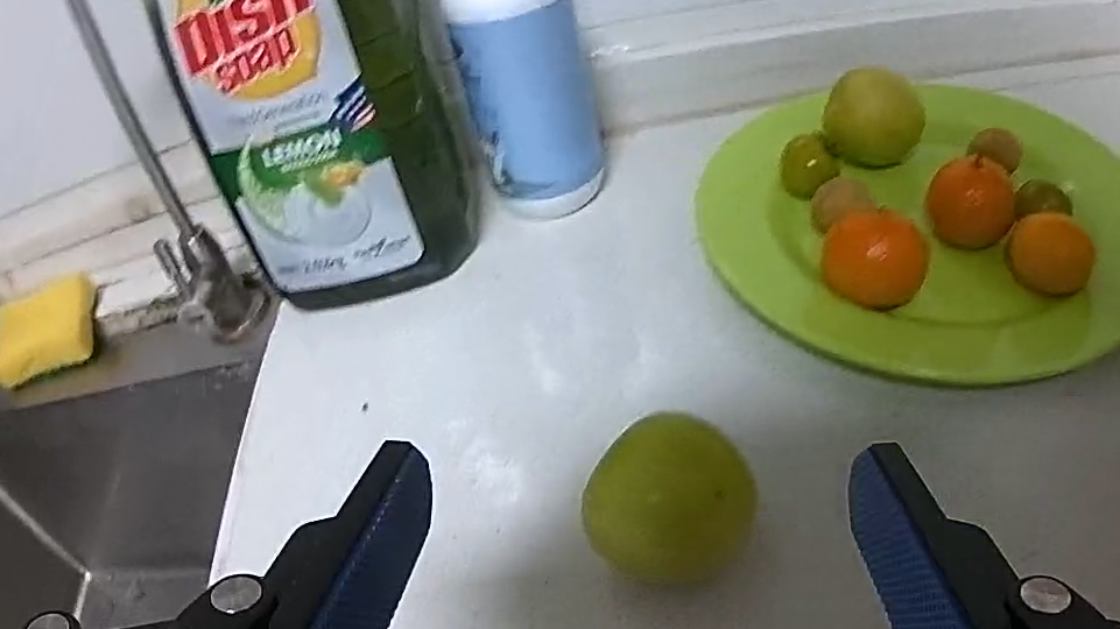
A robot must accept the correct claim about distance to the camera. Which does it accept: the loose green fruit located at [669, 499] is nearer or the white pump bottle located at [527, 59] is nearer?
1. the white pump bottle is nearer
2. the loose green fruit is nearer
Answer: 2. the loose green fruit is nearer
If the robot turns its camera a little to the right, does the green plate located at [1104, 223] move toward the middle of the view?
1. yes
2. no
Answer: 1. yes
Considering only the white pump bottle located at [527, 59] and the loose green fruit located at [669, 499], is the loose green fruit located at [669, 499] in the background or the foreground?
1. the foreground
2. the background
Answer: 1. the foreground
